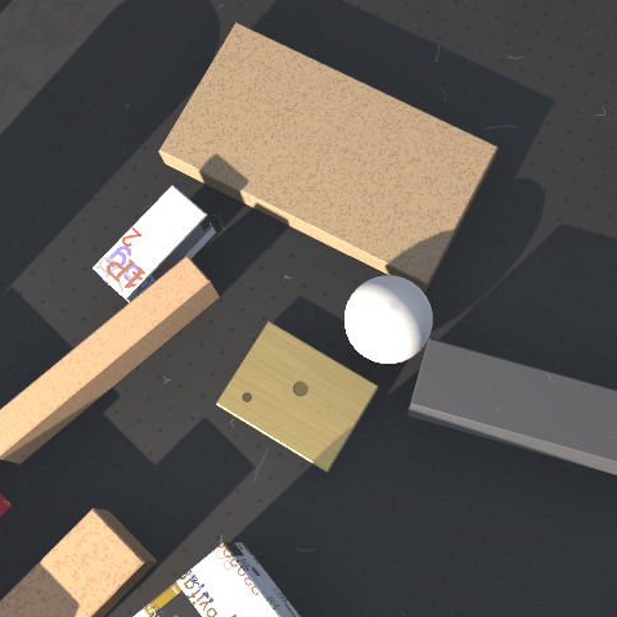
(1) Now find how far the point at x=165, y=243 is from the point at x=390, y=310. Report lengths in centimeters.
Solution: 11.5
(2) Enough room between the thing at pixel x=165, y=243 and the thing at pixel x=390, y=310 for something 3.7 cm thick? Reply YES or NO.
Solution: YES.
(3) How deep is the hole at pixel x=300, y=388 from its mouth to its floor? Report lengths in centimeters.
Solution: 0.3
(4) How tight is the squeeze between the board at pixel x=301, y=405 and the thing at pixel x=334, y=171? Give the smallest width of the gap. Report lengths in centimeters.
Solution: 5.0
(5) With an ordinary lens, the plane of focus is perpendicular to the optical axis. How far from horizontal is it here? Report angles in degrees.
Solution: 14
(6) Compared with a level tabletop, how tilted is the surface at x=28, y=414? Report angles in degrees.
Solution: 0
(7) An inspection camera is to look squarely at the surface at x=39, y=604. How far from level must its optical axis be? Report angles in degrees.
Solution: 90
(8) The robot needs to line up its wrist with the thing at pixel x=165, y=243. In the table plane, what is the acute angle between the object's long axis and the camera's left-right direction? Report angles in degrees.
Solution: 48
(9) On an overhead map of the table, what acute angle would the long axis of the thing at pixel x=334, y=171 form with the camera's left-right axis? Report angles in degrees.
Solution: 28
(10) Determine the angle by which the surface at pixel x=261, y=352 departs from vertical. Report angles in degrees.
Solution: 90
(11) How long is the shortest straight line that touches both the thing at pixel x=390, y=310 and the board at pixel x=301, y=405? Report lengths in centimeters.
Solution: 1.0
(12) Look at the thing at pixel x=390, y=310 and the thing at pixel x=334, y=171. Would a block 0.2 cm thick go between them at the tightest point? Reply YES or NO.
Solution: YES.
